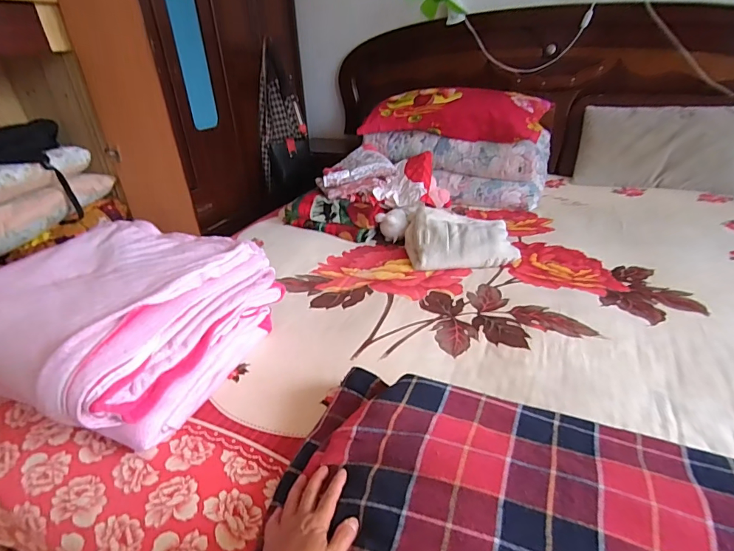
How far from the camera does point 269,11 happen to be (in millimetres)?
1876

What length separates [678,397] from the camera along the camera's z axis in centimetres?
74.9

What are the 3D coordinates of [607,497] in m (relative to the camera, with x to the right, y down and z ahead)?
(0.274, 0.253, 0.476)

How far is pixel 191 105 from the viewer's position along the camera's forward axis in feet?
5.58

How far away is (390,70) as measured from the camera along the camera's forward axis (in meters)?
2.06

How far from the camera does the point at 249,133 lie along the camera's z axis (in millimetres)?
1975

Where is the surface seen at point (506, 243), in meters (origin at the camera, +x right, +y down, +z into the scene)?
(0.393, -0.091, 1.179)

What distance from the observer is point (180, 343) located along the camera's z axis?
28.25 inches

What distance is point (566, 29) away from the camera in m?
1.62

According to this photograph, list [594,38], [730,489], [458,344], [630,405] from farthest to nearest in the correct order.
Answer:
[594,38]
[458,344]
[630,405]
[730,489]

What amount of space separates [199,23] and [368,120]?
781 mm

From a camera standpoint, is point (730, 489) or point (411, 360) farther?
point (411, 360)

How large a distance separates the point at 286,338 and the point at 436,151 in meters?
0.94

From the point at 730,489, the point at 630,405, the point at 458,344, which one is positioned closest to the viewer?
the point at 730,489

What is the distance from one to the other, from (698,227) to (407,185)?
88.9cm

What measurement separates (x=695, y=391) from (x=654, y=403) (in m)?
0.09

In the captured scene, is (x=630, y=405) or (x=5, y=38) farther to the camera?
(x=5, y=38)

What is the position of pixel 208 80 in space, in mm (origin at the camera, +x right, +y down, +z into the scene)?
(-663, -814, 1745)

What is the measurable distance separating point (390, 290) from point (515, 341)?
33.6 cm

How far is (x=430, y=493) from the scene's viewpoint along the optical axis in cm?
50.1

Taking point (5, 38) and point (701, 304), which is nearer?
point (701, 304)

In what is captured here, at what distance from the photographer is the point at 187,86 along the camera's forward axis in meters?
1.66

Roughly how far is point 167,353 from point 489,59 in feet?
5.55
